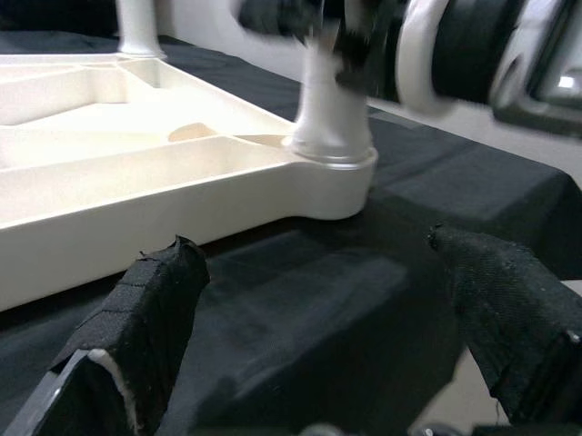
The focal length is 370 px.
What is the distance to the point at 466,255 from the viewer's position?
89mm

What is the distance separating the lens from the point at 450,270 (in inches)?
3.79

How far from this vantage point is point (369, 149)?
0.24m

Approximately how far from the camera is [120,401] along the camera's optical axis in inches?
2.49

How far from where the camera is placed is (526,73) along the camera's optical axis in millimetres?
134

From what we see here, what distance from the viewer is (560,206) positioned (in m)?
0.35

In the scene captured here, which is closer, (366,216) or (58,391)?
(58,391)

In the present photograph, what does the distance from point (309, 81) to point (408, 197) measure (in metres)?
0.13

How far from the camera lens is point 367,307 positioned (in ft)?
0.61

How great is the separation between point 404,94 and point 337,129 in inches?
2.15

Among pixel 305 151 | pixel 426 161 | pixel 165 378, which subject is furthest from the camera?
pixel 426 161

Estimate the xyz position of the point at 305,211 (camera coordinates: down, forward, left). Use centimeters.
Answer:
(-0.4, 24.0, -0.9)

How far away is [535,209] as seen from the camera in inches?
12.62

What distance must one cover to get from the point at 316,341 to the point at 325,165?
0.11 metres

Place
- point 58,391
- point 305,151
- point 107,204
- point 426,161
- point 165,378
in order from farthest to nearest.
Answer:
point 426,161 → point 305,151 → point 107,204 → point 165,378 → point 58,391

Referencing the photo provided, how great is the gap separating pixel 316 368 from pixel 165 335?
0.327 ft

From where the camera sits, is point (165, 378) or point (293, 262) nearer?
point (165, 378)

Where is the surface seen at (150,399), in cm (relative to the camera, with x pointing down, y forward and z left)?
(3.5, 7.1, 2.8)

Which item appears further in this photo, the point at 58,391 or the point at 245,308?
the point at 245,308

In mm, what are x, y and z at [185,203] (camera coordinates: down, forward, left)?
(-7, 183, 53)

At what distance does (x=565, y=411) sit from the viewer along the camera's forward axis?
6.0 cm

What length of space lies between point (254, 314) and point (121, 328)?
11.0 centimetres

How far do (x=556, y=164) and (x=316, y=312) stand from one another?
15.18 inches
